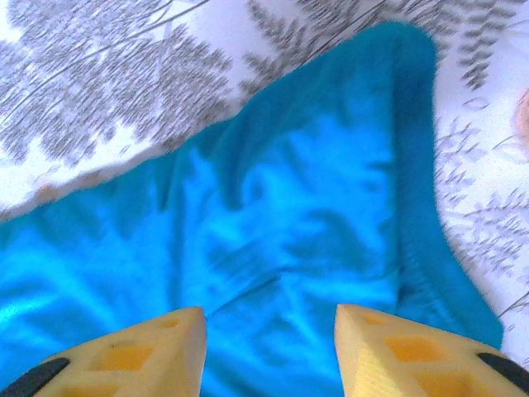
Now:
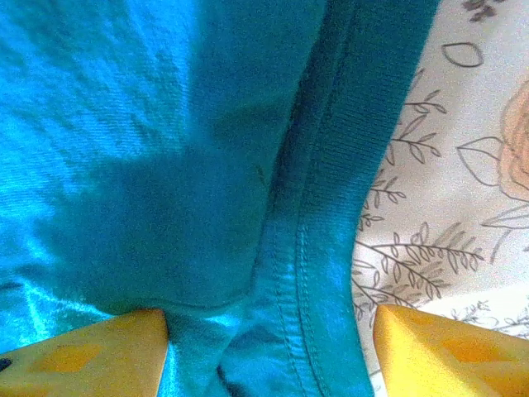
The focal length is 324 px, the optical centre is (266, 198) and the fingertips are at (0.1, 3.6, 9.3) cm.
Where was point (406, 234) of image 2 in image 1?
[485, 203]
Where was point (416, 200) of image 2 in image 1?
[482, 181]
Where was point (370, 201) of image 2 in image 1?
[454, 188]
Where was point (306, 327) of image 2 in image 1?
[430, 277]
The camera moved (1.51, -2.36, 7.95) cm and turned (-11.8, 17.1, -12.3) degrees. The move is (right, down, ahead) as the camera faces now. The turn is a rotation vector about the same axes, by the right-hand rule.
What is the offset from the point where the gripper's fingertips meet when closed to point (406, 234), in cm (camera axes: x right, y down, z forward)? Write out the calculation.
Match in image 1: (485, 203)
Lens distortion: small
Without the rotation = (485, 203) rotated by (11.8, -17.1, 12.3) degrees = (367, 171)
Parallax in y = 171 - 234 = -63 px
Pixels from centre = 171 - 198 = -27 px
Depth = (focal length · move down - pixels from centre · move ahead) / parallax = (324 · (-2.36) - (-27) · 7.95) / (-63) = (-764.64 - (-214.65)) / (-63) = -549.99 / (-63) = 8.7 cm
Right of the camera = (x - centre x) · depth / focal length = (406 - 266) · 8.7 / 324 = 3.8 cm
Down from the camera = (y - centre y) · depth / focal length = (234 - 198) · 8.7 / 324 = 1.0 cm
From the fingertips = (right, down, depth) - fingertips = (3.8, 1.0, 8.7) - (0.1, 3.6, 9.3) = (3.7, -2.6, -0.6) cm
Between the fingers? no
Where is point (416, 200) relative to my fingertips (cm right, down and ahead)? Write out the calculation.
Match in image 1: (482, 181)
Lens distortion: small
Without the rotation = (482, 181) rotated by (11.8, -17.1, 12.3) degrees = (371, 151)
Parallax in y = 151 - 200 = -49 px
Pixels from centre = 151 - 198 = -47 px
Depth = (focal length · move down - pixels from centre · move ahead) / parallax = (324 · (-2.36) - (-47) · 7.95) / (-49) = (-764.64 - (-373.65)) / (-49) = -390.99 / (-49) = 8.0 cm
Right of the camera = (x - centre x) · depth / focal length = (416 - 266) · 8.0 / 324 = 3.7 cm
Down from the camera = (y - centre y) · depth / focal length = (200 - 198) · 8.0 / 324 = 0.0 cm
From the fingertips = (right, down, depth) - fingertips = (3.7, 0.0, 8.0) - (0.1, 3.6, 9.3) = (3.6, -3.6, -1.3) cm
Between the fingers? no
